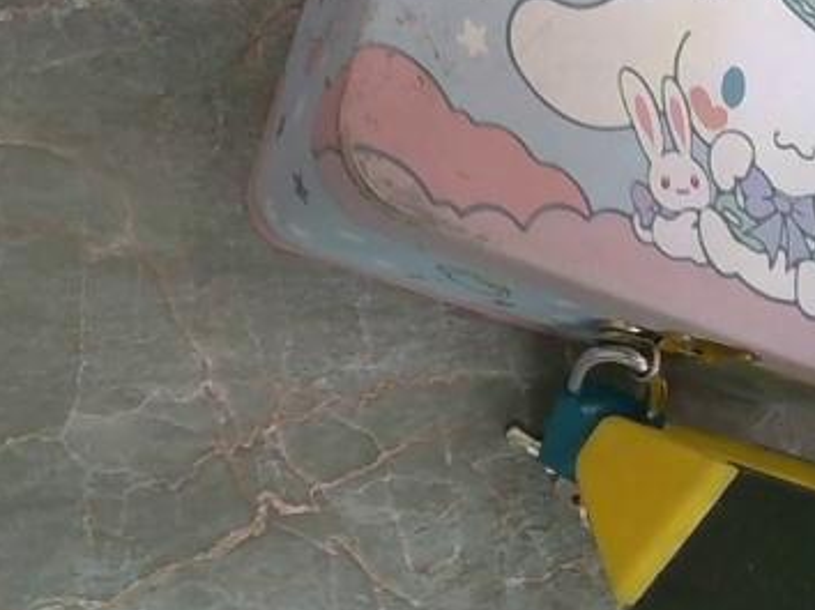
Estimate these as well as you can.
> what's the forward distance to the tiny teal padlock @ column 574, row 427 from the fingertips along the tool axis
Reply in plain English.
The approach depth from the fingertips to the tiny teal padlock @ column 574, row 427 is about 10.3 centimetres.
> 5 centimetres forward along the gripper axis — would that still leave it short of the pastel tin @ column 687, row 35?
Yep.
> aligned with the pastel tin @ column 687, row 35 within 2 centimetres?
Nope.
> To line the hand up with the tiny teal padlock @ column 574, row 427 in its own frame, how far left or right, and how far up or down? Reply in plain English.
Aligning the claw with the tiny teal padlock @ column 574, row 427 in the tool frame takes 3.3 centimetres right and 5.9 centimetres down.
